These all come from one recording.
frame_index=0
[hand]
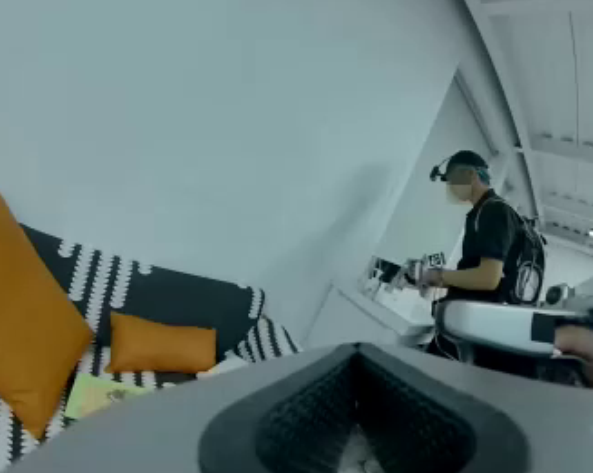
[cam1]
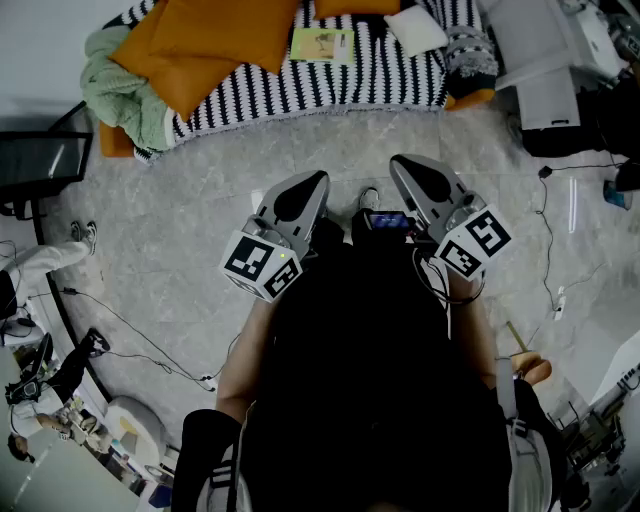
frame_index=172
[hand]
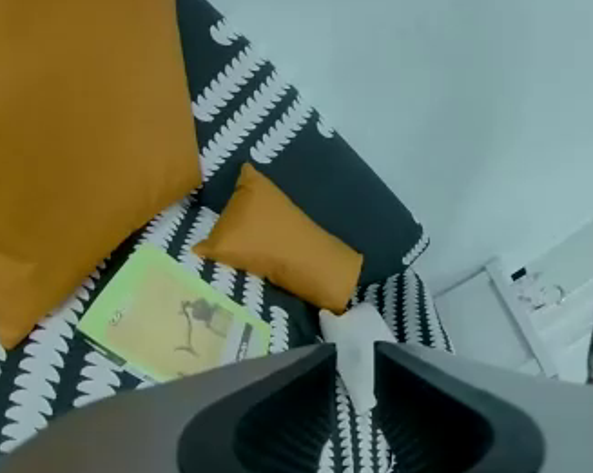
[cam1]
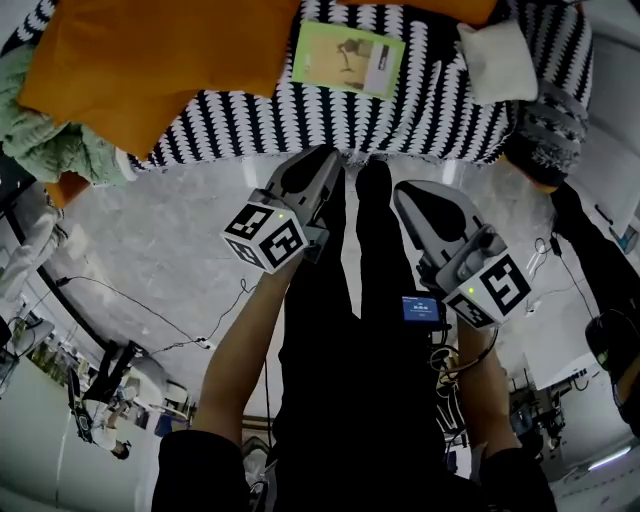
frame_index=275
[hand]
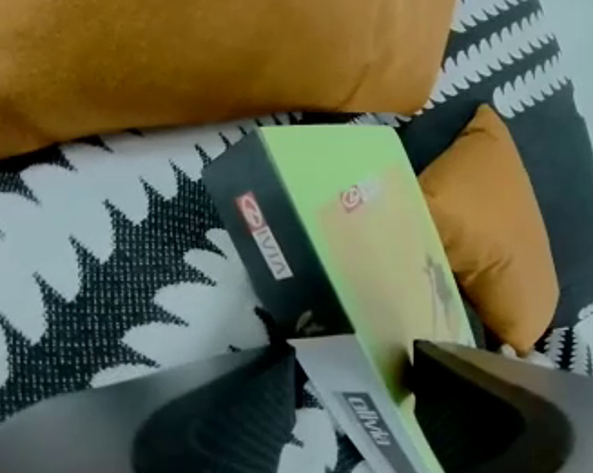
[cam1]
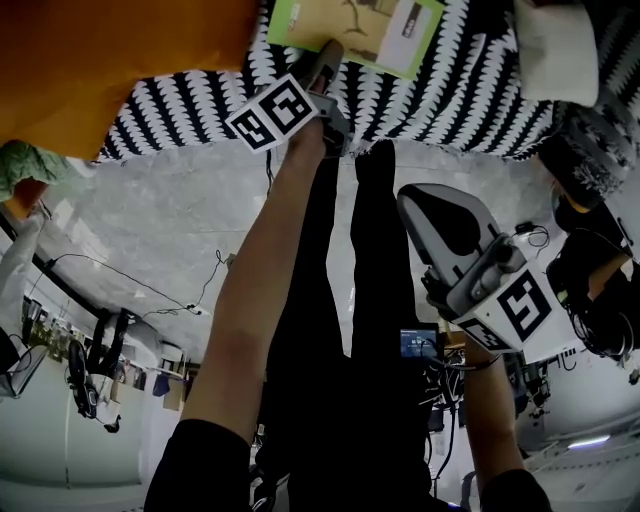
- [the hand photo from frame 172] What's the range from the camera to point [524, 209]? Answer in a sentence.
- The camera sees point [524, 209] at a depth of 2.5 feet.
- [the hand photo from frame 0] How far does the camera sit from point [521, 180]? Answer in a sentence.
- The scene depth at point [521, 180] is 9.7 feet.
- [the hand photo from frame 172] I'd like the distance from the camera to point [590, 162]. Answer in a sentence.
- The distance from the camera to point [590, 162] is 2.0 feet.
